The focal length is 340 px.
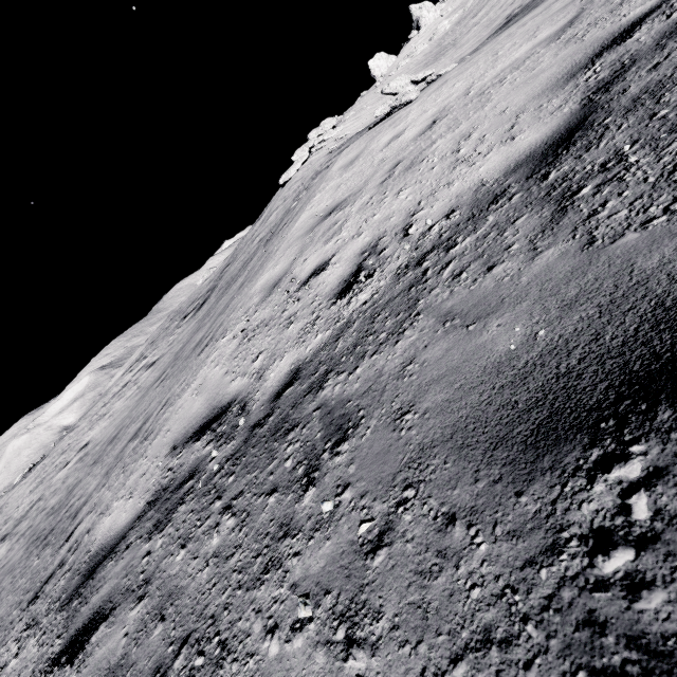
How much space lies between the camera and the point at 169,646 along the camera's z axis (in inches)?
63.6

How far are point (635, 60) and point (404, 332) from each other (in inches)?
122

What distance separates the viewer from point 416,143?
18.7ft

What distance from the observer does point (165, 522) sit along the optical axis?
2.90 metres

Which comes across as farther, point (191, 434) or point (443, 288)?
point (191, 434)

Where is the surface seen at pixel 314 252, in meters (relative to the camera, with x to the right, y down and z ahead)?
(-0.37, -1.35, 5.29)

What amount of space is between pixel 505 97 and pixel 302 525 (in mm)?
5191

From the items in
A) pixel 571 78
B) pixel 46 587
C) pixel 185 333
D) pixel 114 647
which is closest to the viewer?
pixel 114 647

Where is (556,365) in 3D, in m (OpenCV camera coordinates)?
(0.77, 0.10, 1.19)

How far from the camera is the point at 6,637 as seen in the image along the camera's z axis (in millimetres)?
4203

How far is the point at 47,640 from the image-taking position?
2.93 meters

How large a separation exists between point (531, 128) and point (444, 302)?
2.43m

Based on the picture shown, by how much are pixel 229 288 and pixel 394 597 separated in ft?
40.6

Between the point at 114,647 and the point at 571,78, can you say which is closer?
the point at 114,647

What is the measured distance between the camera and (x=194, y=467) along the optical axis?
11.4 ft

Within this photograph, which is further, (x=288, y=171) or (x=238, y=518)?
(x=288, y=171)

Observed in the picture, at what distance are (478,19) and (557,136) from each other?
119 feet

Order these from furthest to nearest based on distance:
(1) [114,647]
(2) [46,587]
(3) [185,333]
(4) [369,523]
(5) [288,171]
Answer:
(5) [288,171], (3) [185,333], (2) [46,587], (1) [114,647], (4) [369,523]

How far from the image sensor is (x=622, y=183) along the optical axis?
1697mm

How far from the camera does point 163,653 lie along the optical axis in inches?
63.6

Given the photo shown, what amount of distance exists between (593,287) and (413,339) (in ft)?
3.14

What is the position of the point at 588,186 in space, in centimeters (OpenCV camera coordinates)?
(141, -85, 191)

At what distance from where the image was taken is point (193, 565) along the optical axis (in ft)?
6.63
